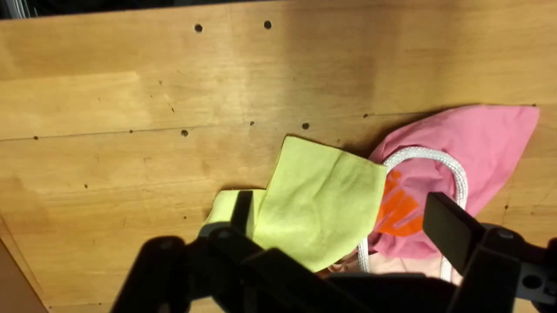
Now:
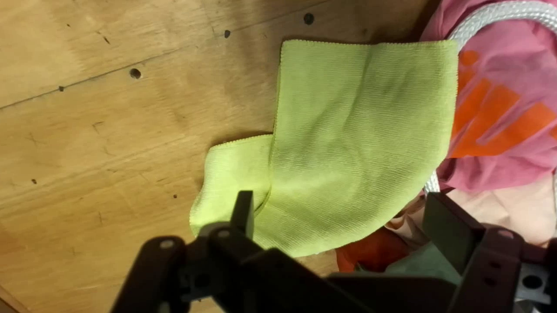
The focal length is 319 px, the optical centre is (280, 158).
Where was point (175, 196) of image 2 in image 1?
[184, 217]
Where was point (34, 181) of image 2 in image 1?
[86, 186]
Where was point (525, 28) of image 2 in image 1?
[432, 164]
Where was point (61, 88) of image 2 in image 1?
[131, 131]
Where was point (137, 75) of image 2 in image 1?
[185, 134]
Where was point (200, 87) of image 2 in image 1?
[225, 150]
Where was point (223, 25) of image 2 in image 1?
[250, 118]
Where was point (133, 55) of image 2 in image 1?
[187, 122]
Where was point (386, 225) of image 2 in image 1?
[329, 267]
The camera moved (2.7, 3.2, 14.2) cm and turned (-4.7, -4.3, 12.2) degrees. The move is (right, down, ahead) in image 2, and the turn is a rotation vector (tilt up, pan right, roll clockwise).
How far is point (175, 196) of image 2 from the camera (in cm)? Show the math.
Same point in image 1: (184, 217)
Lens distortion: small
With the camera's turn undone = (184, 217) rotated by (4.7, 4.3, -12.2) degrees = (222, 205)
Disparity in x = 222 - 175 = 47 px
Pixels from centre = 222 - 280 = -58 px
Depth = (focal length × move right - pixels from centre × move ahead) / disparity = (319 × 2.7 - (-58) × 14.2) / 47 = (861.3 - (-823.6)) / 47 = 1684.9 / 47 = 35.8 cm
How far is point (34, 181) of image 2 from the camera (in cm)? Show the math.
Same point in image 1: (86, 186)
Lens distortion: small
With the camera's turn undone = (86, 186) rotated by (4.7, 4.3, -12.2) degrees = (126, 195)
Disparity in x = 126 - 34 = 92 px
Pixels from centre = 126 - 280 = -154 px
Depth = (focal length × move right - pixels from centre × move ahead) / disparity = (319 × 2.7 - (-154) × 14.2) / 92 = (861.3 - (-2186.8)) / 92 = 3048.1 / 92 = 33.1 cm
